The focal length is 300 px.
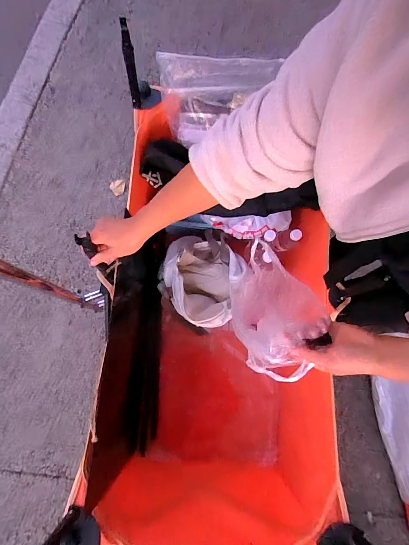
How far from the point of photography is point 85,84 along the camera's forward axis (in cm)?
147.5

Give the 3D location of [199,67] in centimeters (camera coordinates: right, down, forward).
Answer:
(-1.2, -49.0, 71.0)

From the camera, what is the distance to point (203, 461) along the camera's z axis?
0.87 m

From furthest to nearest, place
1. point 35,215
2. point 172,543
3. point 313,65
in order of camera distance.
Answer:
point 35,215 → point 172,543 → point 313,65

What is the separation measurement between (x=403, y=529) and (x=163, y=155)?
5.375ft

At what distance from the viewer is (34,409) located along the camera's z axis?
1149mm

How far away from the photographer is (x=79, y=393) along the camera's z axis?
3.786 ft

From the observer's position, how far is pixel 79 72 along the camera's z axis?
1.48m

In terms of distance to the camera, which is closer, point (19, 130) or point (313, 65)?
point (313, 65)

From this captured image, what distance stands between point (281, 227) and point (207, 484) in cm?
73.7

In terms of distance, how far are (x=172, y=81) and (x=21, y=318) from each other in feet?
3.45

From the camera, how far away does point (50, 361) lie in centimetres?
118.7

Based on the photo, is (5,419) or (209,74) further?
(5,419)

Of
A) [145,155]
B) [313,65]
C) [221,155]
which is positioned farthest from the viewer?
[145,155]

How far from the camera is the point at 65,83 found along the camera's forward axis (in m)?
1.47

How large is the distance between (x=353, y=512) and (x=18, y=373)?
4.619ft

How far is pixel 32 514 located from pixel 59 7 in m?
2.46

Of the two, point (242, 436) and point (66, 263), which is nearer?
point (242, 436)

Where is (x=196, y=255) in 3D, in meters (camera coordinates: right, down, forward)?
(-0.023, -0.050, 0.877)

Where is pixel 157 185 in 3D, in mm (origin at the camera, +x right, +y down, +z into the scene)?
(-134, -248, 848)

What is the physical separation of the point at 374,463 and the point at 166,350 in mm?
1004

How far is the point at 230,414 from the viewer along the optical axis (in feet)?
3.16

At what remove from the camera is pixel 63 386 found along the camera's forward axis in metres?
1.16
